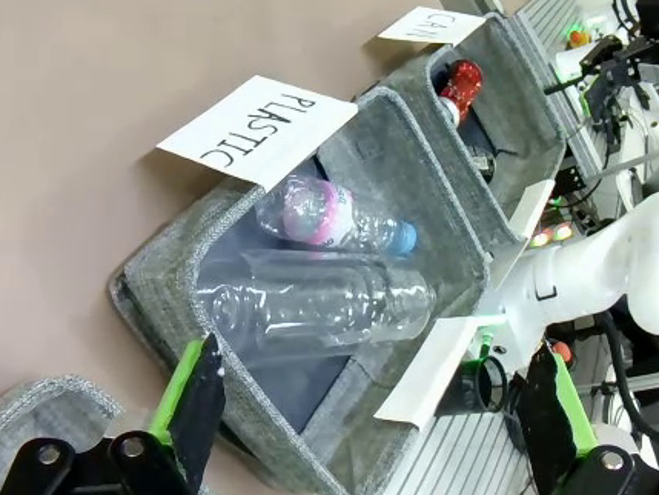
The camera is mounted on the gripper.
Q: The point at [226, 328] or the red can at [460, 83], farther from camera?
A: the red can at [460, 83]
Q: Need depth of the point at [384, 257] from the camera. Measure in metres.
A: 0.544 m
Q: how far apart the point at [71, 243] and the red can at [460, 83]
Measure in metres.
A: 0.524 m
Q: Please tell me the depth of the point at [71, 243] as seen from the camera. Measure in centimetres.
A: 35.0 cm
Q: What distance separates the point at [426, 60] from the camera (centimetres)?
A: 53.4 cm
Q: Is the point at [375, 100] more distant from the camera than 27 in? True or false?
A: false
